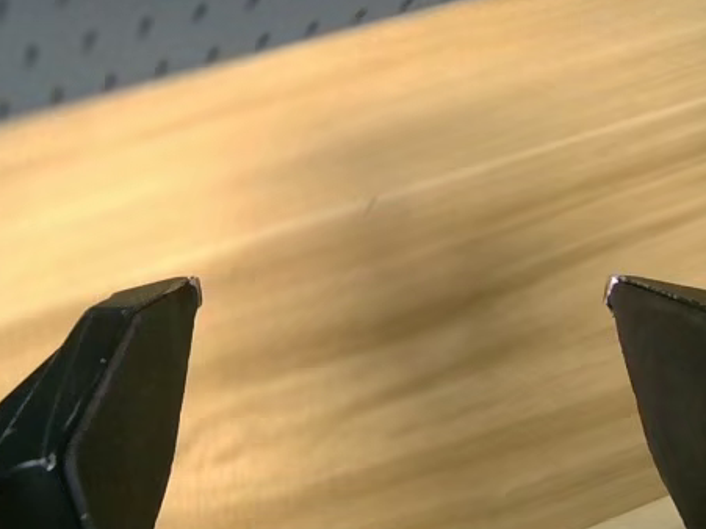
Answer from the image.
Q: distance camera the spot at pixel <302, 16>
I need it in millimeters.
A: 286
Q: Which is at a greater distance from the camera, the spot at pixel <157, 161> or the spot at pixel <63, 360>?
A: spot at pixel <157, 161>
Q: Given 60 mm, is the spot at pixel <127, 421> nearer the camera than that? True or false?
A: false
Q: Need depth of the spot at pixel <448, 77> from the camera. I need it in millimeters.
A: 284
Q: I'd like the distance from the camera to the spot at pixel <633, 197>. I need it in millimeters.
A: 252
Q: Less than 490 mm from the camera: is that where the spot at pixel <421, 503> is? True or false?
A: true
